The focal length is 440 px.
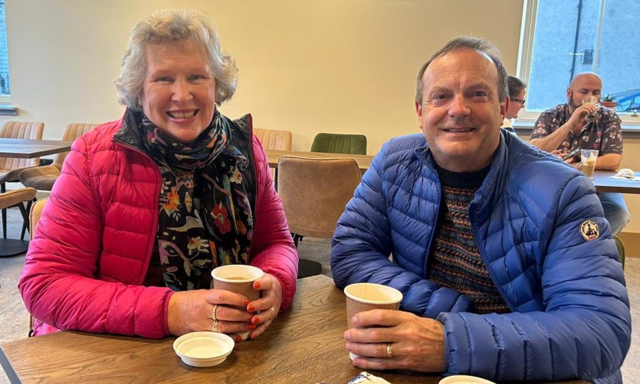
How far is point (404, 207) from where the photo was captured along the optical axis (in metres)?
1.22

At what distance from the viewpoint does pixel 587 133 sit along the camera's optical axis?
3387 mm

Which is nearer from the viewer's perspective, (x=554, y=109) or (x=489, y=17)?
(x=554, y=109)

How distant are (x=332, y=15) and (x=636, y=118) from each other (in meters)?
3.15

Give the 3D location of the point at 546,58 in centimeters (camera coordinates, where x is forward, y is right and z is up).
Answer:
(438, 223, 132)

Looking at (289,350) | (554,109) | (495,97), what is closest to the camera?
(289,350)

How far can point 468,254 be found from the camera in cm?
113

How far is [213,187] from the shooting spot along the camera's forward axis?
1237 mm

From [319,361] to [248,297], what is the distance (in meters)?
0.19

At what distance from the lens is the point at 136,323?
2.96 feet

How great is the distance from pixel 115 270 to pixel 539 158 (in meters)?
1.08

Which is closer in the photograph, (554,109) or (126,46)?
(126,46)

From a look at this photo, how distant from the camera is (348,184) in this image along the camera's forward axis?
2.65 metres

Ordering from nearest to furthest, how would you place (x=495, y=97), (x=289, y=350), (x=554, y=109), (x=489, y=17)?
(x=289, y=350), (x=495, y=97), (x=554, y=109), (x=489, y=17)

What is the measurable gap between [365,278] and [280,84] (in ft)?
12.4

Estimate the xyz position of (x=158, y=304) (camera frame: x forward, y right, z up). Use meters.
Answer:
(0.92, -0.34, -0.23)

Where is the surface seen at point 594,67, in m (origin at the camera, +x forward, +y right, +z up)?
(4.33, 2.68, 1.22)

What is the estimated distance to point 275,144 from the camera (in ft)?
14.3

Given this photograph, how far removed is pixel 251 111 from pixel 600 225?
4.15m

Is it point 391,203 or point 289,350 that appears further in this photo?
point 391,203

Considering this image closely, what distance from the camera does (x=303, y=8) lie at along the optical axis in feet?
14.6

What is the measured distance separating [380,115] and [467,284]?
3.56 meters

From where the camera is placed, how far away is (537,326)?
32.0 inches
